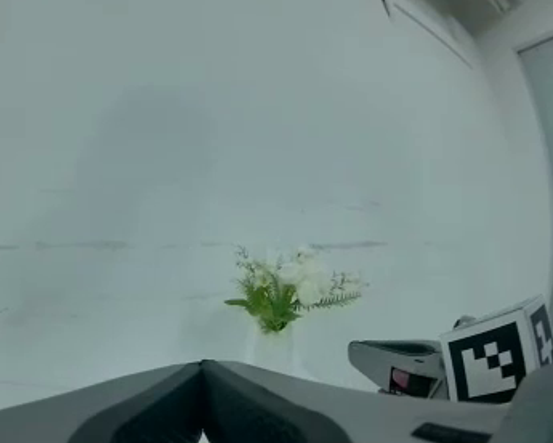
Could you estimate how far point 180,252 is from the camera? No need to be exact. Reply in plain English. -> From the viewpoint of this photo, point 180,252 is 48 cm away.
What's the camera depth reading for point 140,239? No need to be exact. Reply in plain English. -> The depth of point 140,239 is 44 cm.
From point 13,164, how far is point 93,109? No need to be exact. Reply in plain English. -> The straight-line distance between point 13,164 and point 93,109 is 22 cm.
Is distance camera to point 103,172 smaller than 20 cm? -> nope
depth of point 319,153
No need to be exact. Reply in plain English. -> The camera's distance to point 319,153 comes out to 67 cm.
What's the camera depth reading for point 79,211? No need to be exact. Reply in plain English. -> The depth at point 79,211 is 38 cm.
